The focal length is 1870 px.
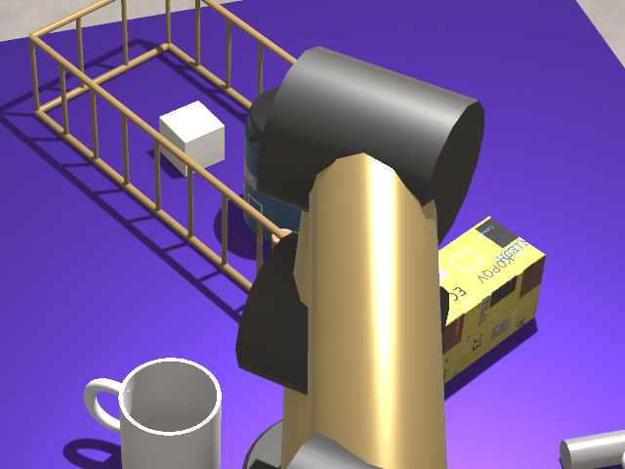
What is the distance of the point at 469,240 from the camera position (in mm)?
1581

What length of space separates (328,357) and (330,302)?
38 mm

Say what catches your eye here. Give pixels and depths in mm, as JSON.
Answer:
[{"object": "mug", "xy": [164, 408], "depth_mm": 1504}]

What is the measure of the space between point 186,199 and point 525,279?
0.337m

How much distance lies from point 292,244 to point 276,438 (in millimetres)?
216

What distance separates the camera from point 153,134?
64.24 inches

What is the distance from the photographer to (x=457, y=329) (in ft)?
5.007

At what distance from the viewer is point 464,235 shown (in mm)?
1585

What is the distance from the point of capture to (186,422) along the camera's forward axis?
4.969ft

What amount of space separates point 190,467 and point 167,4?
56.6 cm

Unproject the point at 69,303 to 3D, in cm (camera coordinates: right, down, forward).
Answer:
(-21.0, 6.0, 161.5)

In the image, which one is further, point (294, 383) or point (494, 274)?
point (494, 274)

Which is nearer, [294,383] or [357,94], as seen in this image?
[357,94]

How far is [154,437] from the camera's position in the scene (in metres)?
1.414

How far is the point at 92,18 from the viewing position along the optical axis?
316.2 cm

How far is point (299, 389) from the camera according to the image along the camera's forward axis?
1316mm

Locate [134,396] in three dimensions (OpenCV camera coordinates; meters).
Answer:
(-0.140, 0.127, 1.471)

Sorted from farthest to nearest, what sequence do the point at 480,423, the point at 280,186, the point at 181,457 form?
the point at 480,423 → the point at 181,457 → the point at 280,186
